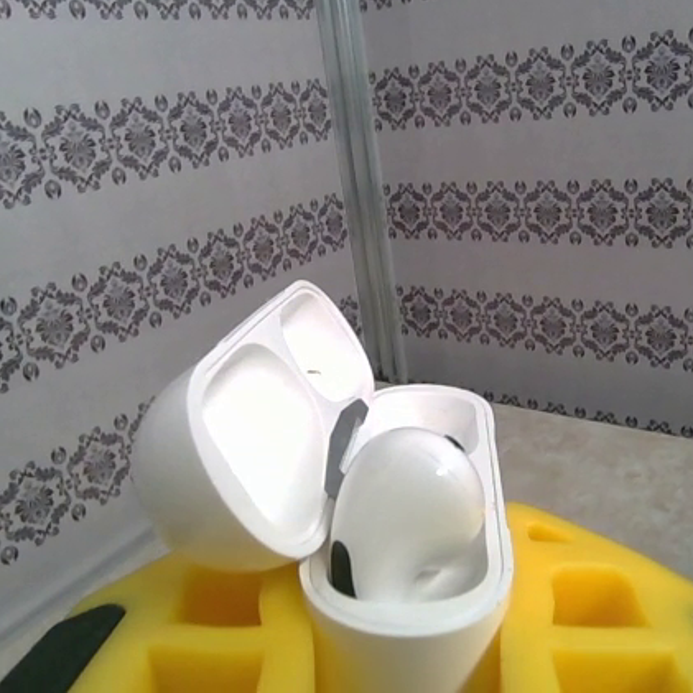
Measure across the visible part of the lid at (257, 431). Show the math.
True size ≈ 2.1 cm
Edges: (199, 362), (328, 516)
Size in the image = √((328 - 199)² + (516 - 362)²) = 201 px
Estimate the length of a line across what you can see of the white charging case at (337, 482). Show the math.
True size ≈ 3.8 cm
Edges: (199, 361), (499, 624)
Size in the image = √((499 - 199)² + (624 - 361)²) = 399 px
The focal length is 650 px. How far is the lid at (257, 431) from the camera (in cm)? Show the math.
Distance = focal length · true size / size in the image = 650 · 2.1 / 201 = 6.8 cm
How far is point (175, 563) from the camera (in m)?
0.069
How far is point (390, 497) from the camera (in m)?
0.065
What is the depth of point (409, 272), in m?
0.835
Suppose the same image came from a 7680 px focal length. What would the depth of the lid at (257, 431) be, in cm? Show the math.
Distance = focal length · true size / size in the image = 7680 · 2.1 / 201 = 80.2 cm
